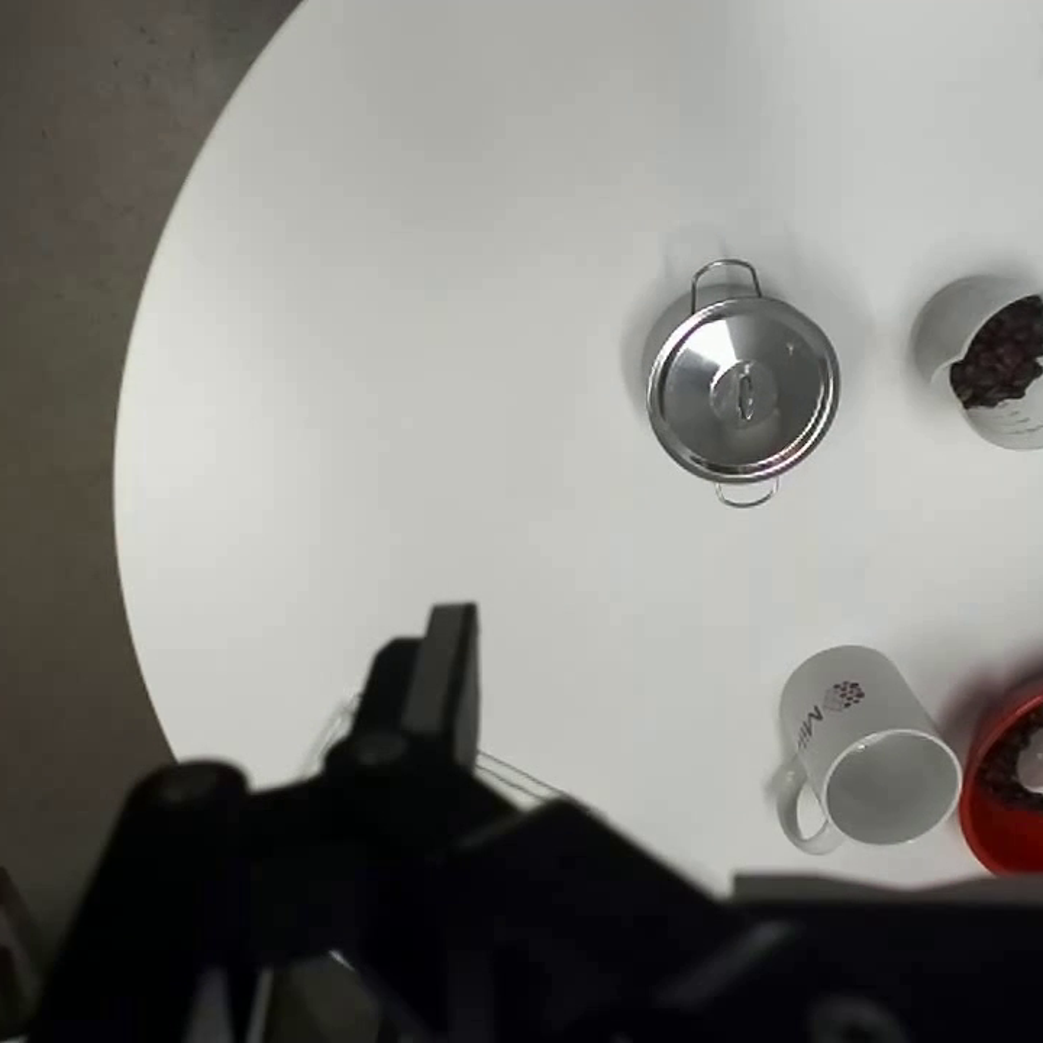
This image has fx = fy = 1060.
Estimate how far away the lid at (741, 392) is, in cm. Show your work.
True size ≈ 9.9 cm
Edge pixels: (700, 476), (786, 304)
Size in pixels = √((786 − 700)² + (476 − 304)²) = 192 px
Depth = focal length × true size ÷ size in pixels = 1060 × 9.9 ÷ 192 = 54.7 cm
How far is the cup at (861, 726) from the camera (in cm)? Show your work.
True size ≈ 12.2 cm
Edge pixels: (851, 646), (876, 843)
Size in pixels = √((876 − 851)² + (843 − 646)²) = 199 px
Depth = focal length × true size ÷ size in pixels = 1060 × 12.2 ÷ 199 = 65.0 cm
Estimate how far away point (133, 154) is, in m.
1.285
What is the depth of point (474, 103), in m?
0.561
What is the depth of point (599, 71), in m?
0.558
